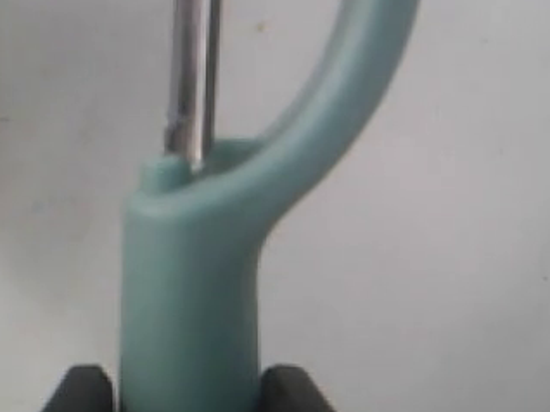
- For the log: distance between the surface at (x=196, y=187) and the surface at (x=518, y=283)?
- 186 millimetres
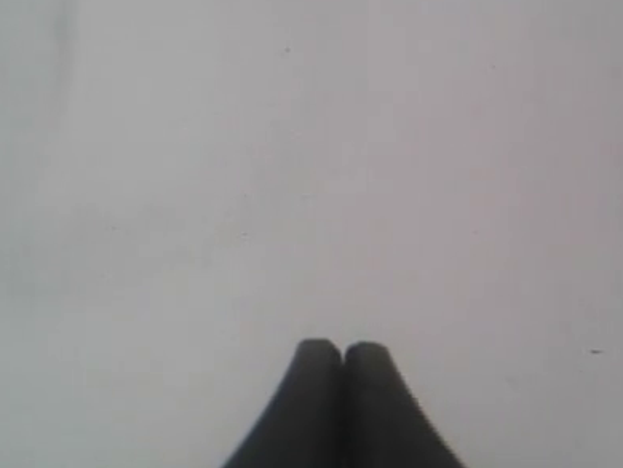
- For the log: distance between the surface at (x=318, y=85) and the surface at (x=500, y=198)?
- 107 millimetres
